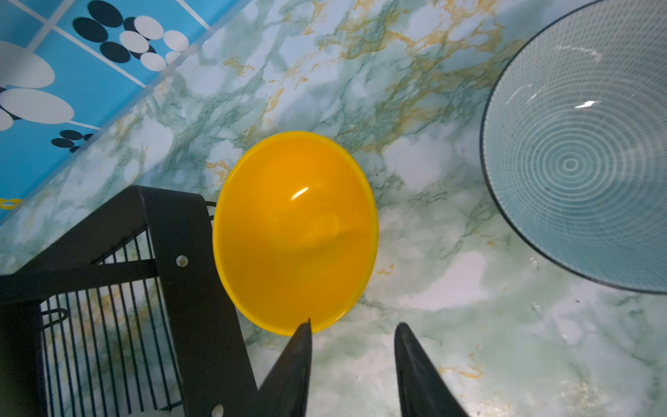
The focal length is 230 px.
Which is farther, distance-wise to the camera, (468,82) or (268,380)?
(468,82)

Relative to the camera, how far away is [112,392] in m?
0.243

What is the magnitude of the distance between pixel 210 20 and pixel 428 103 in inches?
10.54

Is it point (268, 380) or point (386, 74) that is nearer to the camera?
point (268, 380)

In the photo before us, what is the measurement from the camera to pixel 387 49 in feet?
0.631

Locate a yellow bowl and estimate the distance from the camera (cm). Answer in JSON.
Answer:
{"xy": [294, 231], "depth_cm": 18.0}

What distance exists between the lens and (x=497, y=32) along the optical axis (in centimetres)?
16.6

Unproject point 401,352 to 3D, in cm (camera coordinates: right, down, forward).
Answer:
(1.9, 4.7, 8.0)

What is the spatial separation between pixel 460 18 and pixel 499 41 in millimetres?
34

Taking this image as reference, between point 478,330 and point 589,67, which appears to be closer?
point 589,67

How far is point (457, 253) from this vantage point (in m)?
0.162

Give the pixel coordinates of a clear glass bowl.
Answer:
[577, 151]

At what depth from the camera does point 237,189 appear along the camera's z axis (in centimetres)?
16.2

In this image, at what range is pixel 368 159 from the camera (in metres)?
0.189

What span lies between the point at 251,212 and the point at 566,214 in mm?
204

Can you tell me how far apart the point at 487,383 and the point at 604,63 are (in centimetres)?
18.3

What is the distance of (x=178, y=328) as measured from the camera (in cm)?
14.6

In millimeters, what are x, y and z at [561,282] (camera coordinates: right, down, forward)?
(132, 45, 143)

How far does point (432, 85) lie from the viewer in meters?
0.178
